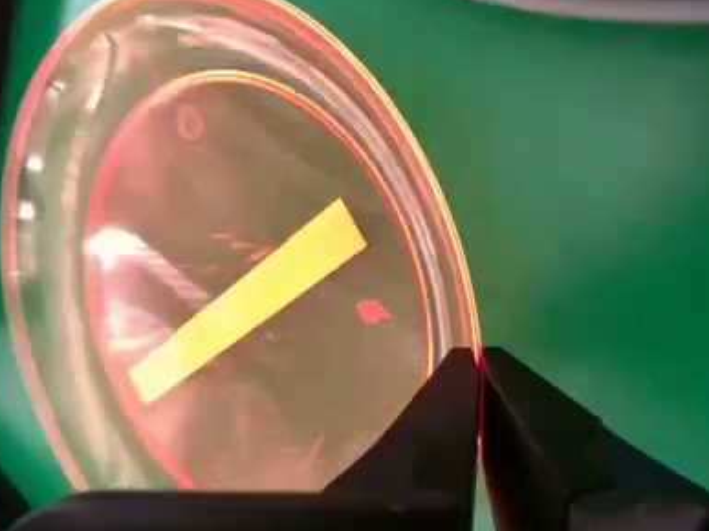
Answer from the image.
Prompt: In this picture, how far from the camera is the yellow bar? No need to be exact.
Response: 6 inches.

